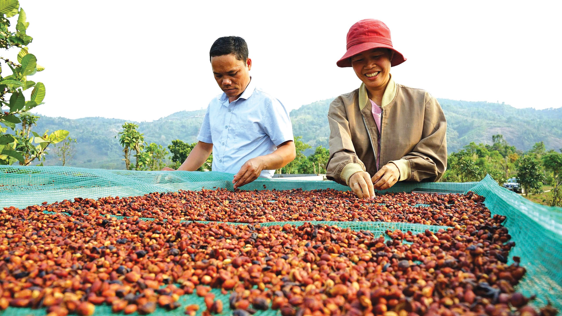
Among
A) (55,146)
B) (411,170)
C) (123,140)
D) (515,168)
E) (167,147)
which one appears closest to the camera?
(411,170)

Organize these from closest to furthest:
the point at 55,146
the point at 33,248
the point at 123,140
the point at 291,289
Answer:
the point at 291,289 → the point at 33,248 → the point at 55,146 → the point at 123,140

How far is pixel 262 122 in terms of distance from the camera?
333 centimetres

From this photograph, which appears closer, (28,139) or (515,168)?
(28,139)

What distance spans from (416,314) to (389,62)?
2.29 m

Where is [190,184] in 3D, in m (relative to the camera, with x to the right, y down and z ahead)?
(-0.81, 0.24, 3.10)

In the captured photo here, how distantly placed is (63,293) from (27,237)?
74 cm

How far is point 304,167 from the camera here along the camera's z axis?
2750 centimetres

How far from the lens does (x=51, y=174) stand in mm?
2518

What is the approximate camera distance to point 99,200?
2.40 metres

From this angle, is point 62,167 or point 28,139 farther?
point 28,139

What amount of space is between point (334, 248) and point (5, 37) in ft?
10.6

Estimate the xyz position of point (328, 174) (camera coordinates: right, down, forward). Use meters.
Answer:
(0.38, 0.13, 2.73)

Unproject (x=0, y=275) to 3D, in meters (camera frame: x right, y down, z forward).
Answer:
(-0.84, 0.35, 1.03)

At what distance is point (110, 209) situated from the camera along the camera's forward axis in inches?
82.4

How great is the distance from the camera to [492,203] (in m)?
2.00

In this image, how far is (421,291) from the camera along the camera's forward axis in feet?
3.16

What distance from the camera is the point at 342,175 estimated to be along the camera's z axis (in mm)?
2539

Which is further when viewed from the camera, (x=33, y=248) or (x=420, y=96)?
(x=420, y=96)

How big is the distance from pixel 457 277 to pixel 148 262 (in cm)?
101

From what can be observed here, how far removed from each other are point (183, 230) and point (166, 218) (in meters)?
0.31

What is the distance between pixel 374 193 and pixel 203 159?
7.30ft

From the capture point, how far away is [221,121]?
347 cm
